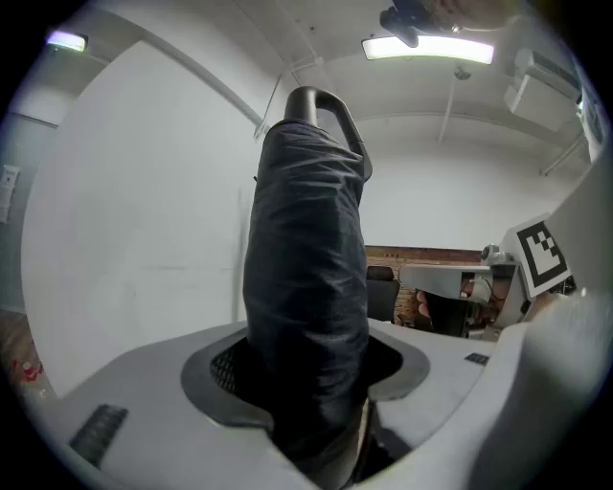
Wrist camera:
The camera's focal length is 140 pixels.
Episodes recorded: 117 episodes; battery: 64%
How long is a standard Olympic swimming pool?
A standard Olympic swimming pool is 50 metres long.
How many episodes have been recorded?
117 episodes
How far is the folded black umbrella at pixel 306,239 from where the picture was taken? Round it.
Approx. 6 cm
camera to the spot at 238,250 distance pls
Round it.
Approx. 92 cm
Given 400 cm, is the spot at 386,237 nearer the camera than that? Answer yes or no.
Yes
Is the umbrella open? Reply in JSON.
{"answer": "no"}
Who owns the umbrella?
The photo doesn't show who owns it.
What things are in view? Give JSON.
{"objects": ["folded black umbrella", "ceiling lights", "black-and-white square marker", "white walls", "gripper"]}
